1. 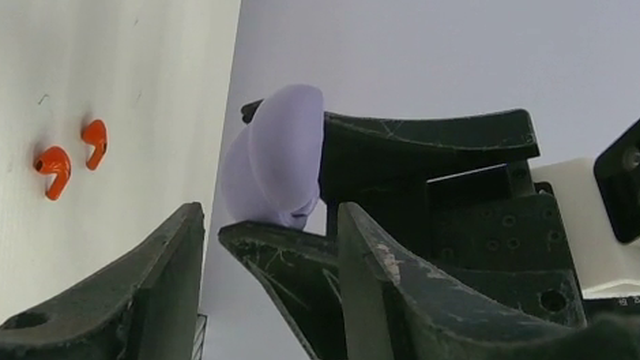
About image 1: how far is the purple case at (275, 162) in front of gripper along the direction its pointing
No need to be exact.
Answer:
Approx. 2 cm.
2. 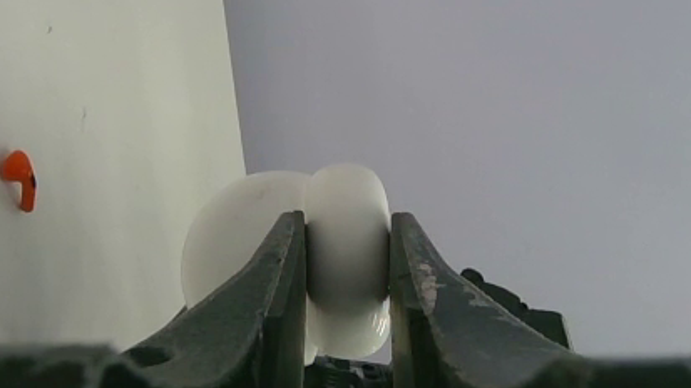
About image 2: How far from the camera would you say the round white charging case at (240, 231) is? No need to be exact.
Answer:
Approx. 16 cm.
